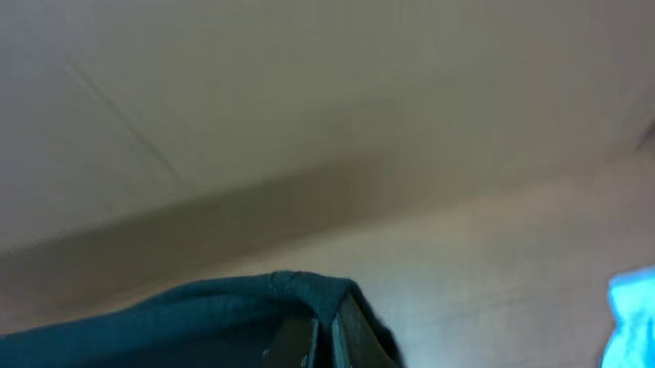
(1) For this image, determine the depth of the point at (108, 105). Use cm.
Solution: approximately 31.2 centimeters
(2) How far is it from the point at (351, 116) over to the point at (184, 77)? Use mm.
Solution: approximately 177 millimeters
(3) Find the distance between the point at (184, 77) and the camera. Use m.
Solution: approximately 0.305 meters
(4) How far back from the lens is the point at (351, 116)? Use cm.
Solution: approximately 37.7 centimeters
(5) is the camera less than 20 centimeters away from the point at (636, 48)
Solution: no
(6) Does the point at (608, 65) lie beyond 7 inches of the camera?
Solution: yes
